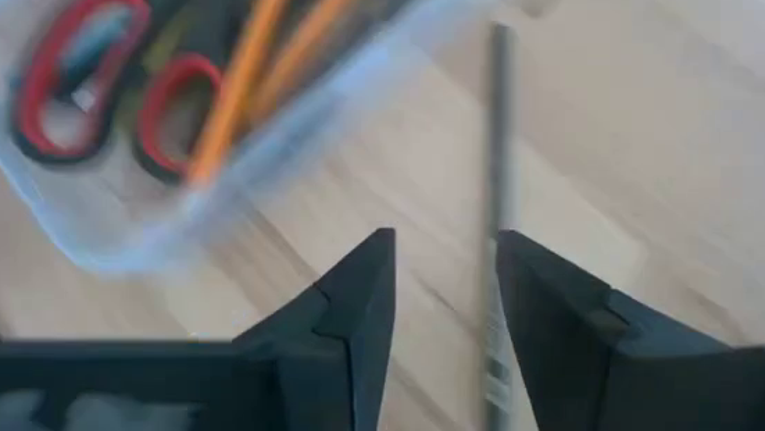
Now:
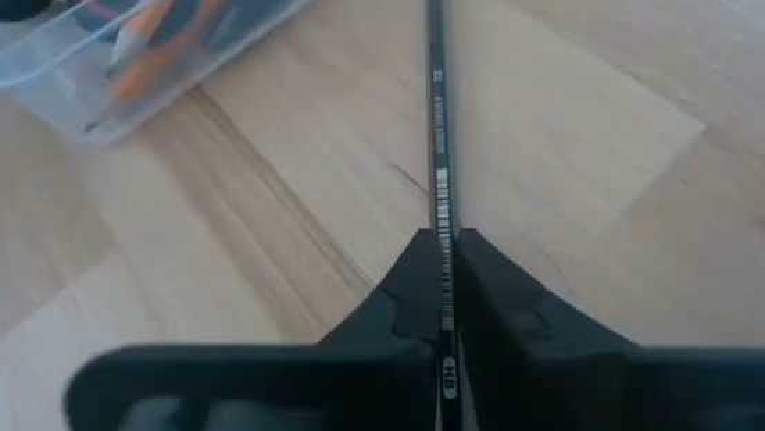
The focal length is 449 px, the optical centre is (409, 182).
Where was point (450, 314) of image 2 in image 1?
on the gripper
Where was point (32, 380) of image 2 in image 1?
out of view
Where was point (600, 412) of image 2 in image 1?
on the gripper
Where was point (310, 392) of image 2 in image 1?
on the gripper
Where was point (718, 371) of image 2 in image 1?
on the gripper
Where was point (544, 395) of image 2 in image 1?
on the gripper
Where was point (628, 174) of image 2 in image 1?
hidden
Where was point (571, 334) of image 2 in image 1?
on the gripper
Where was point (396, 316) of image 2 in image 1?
on the gripper
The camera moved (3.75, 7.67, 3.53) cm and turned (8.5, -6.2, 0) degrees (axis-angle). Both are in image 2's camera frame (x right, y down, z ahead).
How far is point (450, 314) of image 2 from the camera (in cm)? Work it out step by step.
In image 1: it moves with the camera, so can't triangulate
Depth ~ 9.4 cm
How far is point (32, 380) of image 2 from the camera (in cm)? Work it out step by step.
In image 1: out of view, so can't triangulate
Depth ~ 9.8 cm
